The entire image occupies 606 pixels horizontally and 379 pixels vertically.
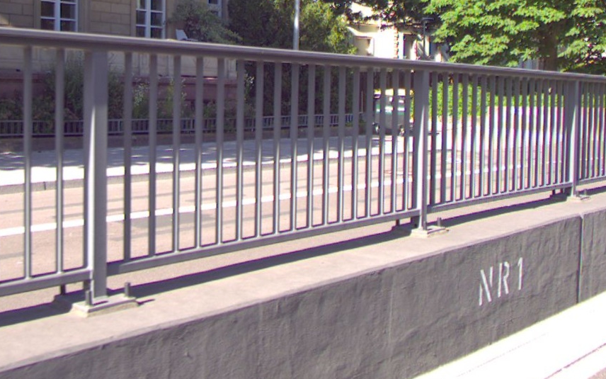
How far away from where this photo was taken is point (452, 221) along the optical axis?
27.0 ft

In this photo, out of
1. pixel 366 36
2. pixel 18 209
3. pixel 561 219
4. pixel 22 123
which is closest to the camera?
pixel 561 219

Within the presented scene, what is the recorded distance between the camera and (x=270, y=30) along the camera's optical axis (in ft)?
64.6

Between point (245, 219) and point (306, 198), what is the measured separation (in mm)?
1818

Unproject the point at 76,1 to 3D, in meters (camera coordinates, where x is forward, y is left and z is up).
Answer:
(16.53, 5.58, 4.46)

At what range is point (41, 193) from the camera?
28.5 feet

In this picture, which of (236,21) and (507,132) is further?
(236,21)

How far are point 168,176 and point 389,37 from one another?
38705 mm

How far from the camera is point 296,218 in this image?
782 centimetres

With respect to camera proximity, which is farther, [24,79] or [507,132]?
[24,79]

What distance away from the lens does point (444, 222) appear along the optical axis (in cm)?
810

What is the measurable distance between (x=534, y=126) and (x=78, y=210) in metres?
4.73

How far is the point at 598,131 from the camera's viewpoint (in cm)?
678

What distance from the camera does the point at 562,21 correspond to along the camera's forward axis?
2807 centimetres

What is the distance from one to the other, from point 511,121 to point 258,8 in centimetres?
1518

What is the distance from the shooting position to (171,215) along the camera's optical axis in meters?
7.63

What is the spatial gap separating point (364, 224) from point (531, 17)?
19926 mm

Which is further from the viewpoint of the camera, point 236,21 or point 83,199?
point 236,21

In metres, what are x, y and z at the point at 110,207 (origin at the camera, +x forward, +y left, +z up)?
(7.86, 2.19, -0.22)

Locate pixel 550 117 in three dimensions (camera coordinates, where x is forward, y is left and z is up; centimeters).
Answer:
(589, -186, 55)

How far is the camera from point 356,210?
868cm

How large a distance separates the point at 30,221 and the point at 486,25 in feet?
81.2

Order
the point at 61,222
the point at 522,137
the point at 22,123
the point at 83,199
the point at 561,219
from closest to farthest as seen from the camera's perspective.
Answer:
the point at 561,219 < the point at 522,137 < the point at 61,222 < the point at 83,199 < the point at 22,123
